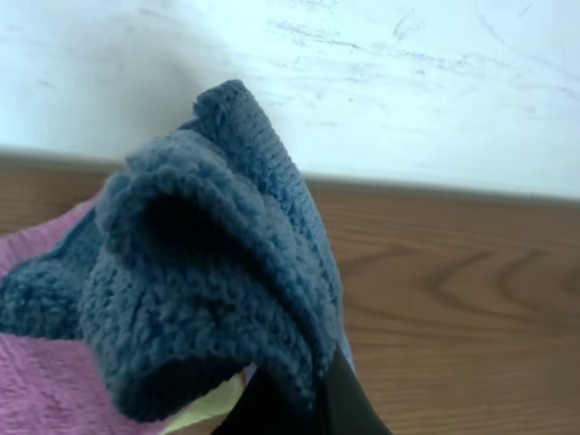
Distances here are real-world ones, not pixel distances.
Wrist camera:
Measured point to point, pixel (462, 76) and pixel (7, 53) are 14.0 inches apart.
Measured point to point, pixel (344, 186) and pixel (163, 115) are 7.6 inches apart.
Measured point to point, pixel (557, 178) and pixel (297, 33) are 16.0 inches apart.
